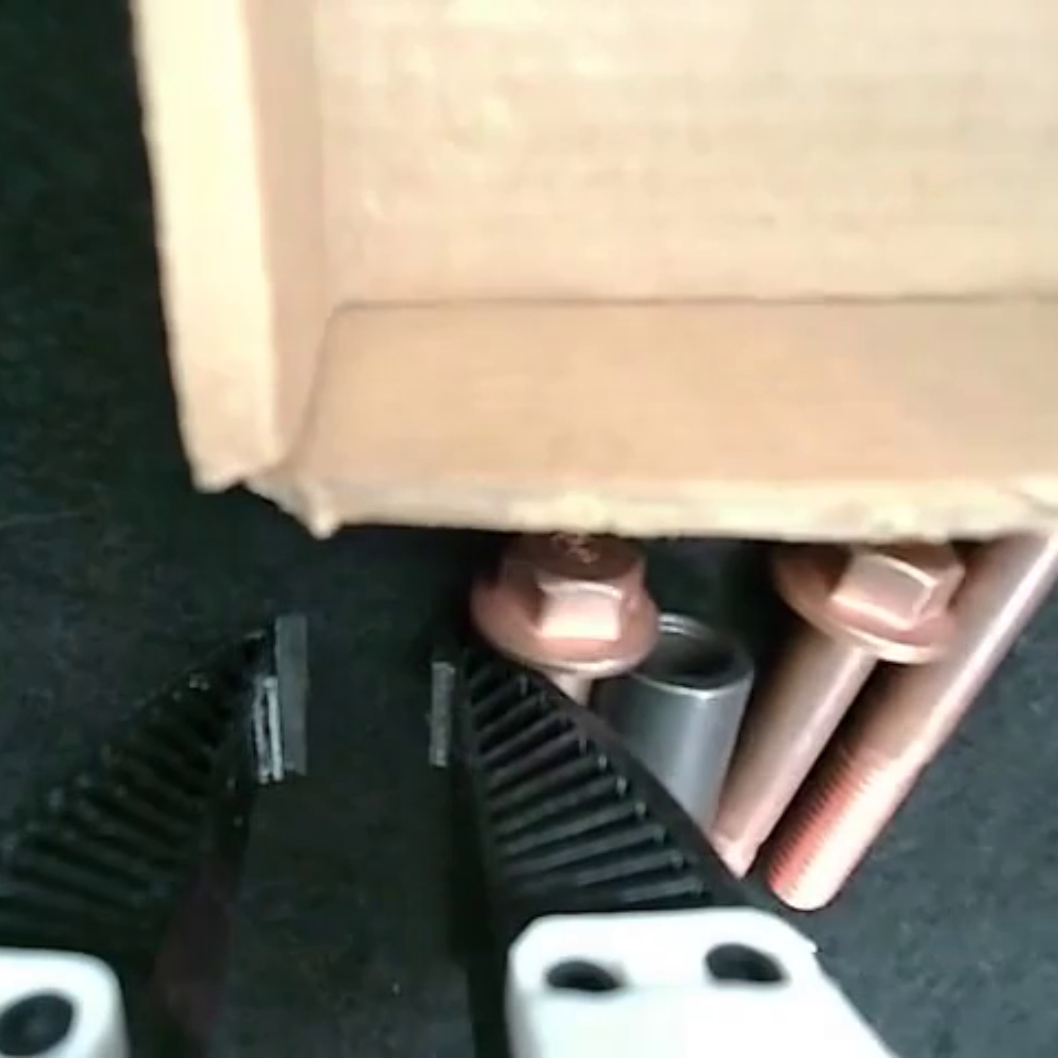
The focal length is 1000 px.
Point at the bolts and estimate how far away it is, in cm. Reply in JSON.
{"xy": [583, 602], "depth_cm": 10.7}
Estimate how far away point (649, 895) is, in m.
0.088
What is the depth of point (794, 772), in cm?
13.0
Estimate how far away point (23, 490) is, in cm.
12.6
